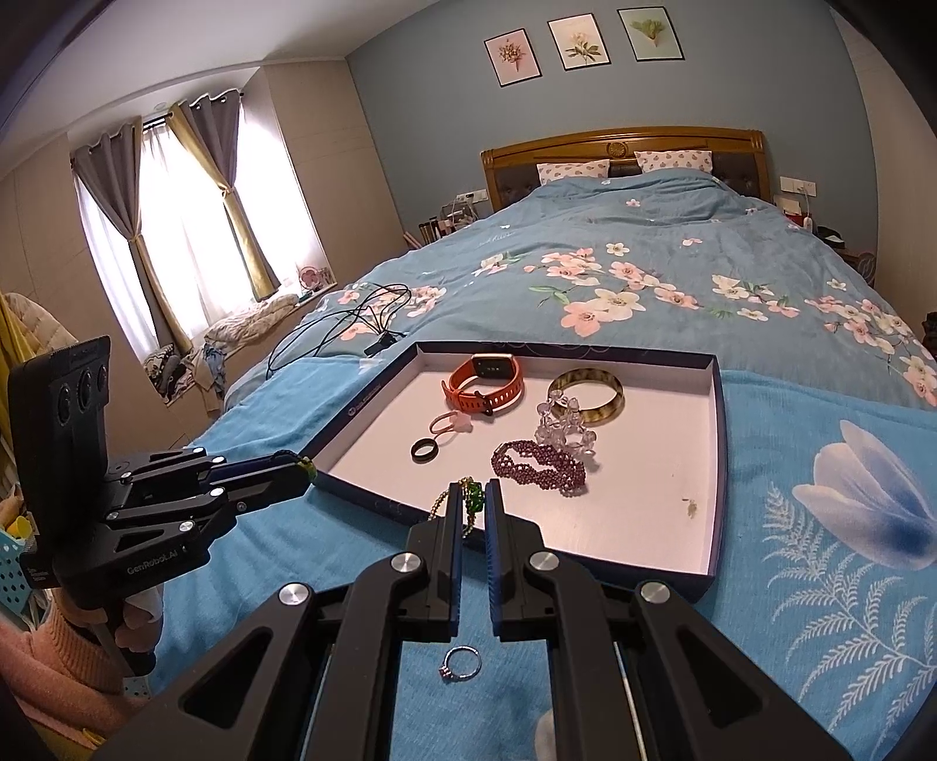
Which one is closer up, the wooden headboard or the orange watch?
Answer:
the orange watch
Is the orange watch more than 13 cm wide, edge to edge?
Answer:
no
